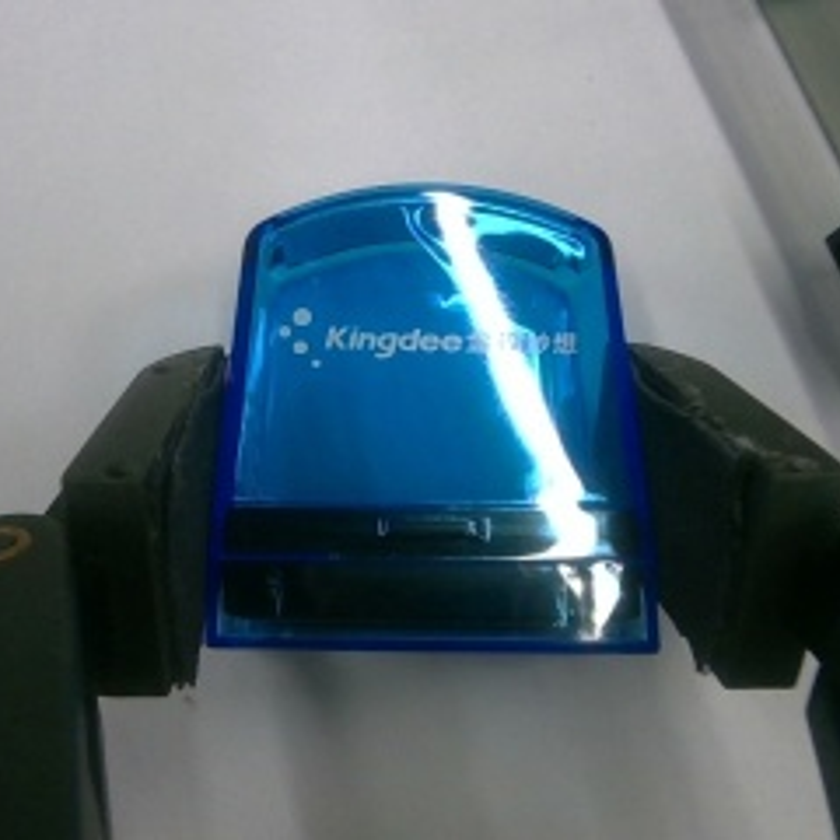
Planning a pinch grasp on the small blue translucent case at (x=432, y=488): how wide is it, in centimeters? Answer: 4.6 centimeters
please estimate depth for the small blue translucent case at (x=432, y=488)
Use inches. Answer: 3.2 inches
